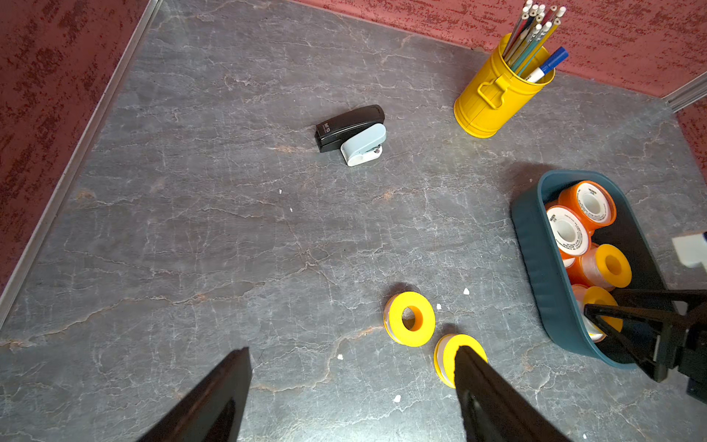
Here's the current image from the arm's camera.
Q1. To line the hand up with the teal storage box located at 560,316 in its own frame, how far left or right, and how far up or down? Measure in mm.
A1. You'd move 269 mm to the right and 159 mm down.

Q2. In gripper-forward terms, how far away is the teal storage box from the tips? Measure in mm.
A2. Around 167 mm to go.

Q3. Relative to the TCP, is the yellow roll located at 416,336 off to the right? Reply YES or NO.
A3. YES

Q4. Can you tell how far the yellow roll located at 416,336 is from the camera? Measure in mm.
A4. It's about 291 mm away.

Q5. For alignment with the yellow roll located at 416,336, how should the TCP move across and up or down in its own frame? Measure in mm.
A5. The sideways and vertical offset from the gripper's axis to the yellow roll located at 416,336 is 77 mm to the right and 158 mm down.

